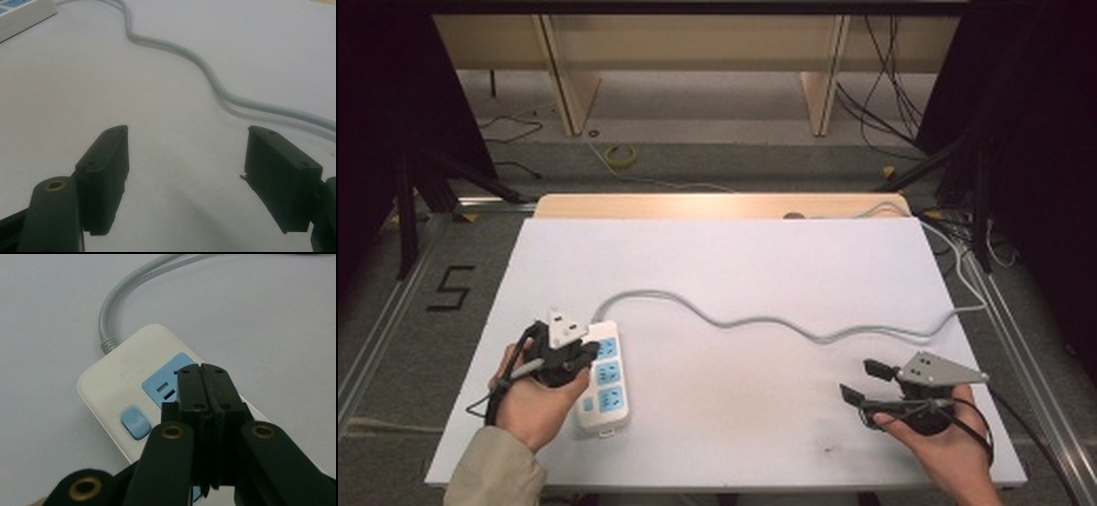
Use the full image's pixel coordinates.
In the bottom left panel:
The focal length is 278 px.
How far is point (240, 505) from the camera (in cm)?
7.4
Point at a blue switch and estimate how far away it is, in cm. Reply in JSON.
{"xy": [134, 421], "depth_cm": 15.5}
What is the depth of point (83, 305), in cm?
24.1
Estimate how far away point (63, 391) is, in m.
0.204
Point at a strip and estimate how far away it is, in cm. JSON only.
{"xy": [118, 382], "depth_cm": 16.9}
